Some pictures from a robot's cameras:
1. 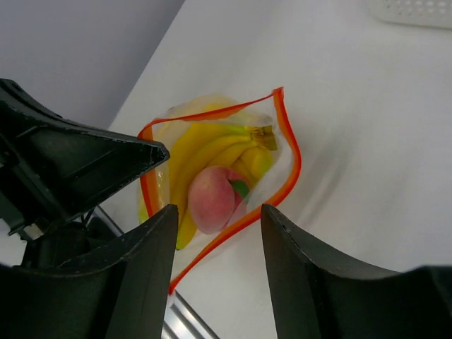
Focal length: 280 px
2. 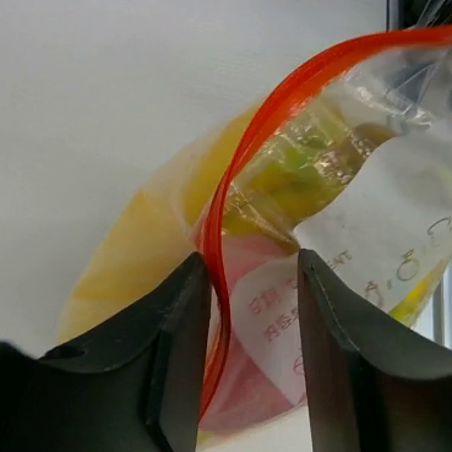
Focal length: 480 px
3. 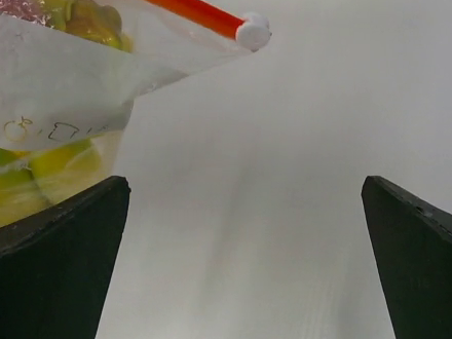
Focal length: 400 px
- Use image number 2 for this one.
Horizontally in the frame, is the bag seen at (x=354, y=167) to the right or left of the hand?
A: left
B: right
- B
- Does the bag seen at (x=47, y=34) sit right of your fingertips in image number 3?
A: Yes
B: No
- B
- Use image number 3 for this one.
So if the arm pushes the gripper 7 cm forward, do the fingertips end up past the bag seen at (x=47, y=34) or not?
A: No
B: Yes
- B
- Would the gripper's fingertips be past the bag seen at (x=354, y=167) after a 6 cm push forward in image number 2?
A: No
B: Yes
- B
